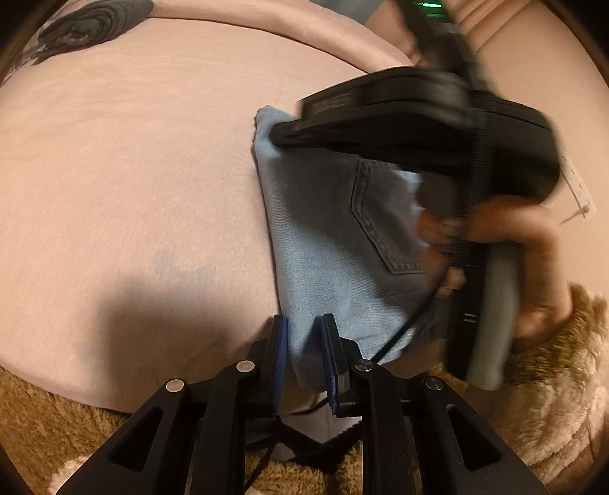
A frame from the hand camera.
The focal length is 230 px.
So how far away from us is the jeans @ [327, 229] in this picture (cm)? 15 cm
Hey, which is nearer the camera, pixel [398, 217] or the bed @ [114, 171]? The bed @ [114, 171]
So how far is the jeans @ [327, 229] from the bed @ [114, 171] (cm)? 15 cm
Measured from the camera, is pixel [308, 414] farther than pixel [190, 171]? No
